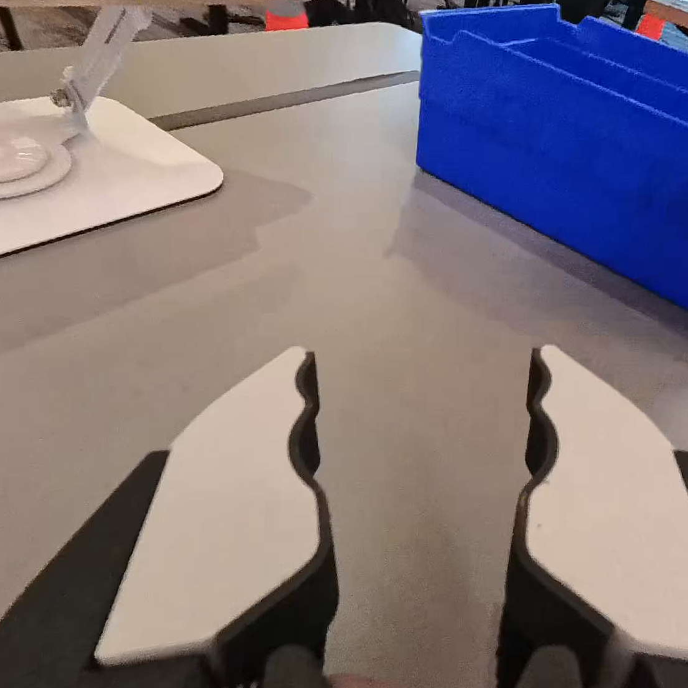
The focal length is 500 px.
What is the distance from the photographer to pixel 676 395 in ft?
0.821

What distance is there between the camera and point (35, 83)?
1.495 ft

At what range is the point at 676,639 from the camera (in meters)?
0.052

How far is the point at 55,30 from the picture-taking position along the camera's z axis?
105.91 inches

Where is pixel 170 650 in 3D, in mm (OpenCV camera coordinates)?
(-20, 37, 62)

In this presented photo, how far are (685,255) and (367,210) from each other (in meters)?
0.213

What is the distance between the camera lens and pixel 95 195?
339 millimetres

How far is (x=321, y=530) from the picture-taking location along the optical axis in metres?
0.075

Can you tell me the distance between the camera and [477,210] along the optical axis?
1.253ft

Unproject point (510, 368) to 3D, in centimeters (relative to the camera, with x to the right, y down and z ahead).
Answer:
(9.1, 1.4, 25.8)

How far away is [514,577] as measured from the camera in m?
0.067

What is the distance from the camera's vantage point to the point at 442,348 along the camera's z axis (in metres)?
0.265

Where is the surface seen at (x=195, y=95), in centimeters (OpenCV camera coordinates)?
(-11.8, -20.7, 48.0)

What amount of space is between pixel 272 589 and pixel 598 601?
0.043 meters
